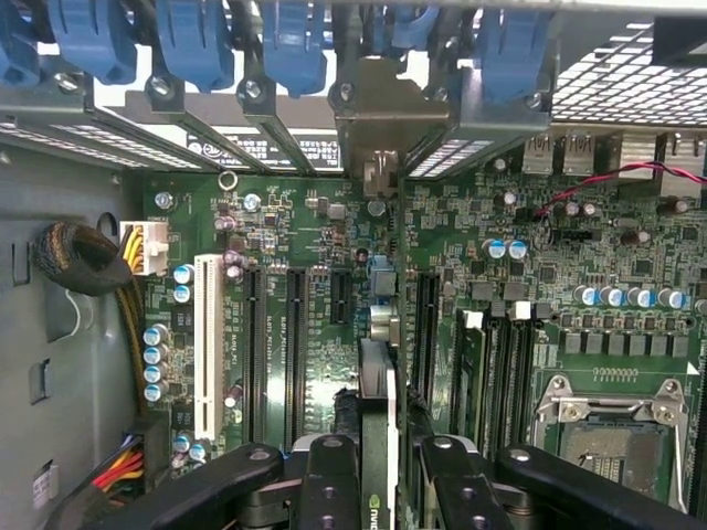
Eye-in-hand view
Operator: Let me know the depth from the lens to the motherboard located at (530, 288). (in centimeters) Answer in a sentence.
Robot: From the viewpoint of this photo, the motherboard located at (530, 288) is 20.7 cm away.
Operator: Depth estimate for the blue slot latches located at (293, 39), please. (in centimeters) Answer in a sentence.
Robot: The distance between the lens and the blue slot latches located at (293, 39) is 8.1 cm.
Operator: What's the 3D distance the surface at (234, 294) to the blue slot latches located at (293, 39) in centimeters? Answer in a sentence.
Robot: The vector from the surface at (234, 294) to the blue slot latches located at (293, 39) has a length of 14.5 cm.
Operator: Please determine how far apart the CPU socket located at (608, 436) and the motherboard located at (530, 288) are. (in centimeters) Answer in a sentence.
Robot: The actual distance between the CPU socket located at (608, 436) and the motherboard located at (530, 288) is close to 8.4 cm.
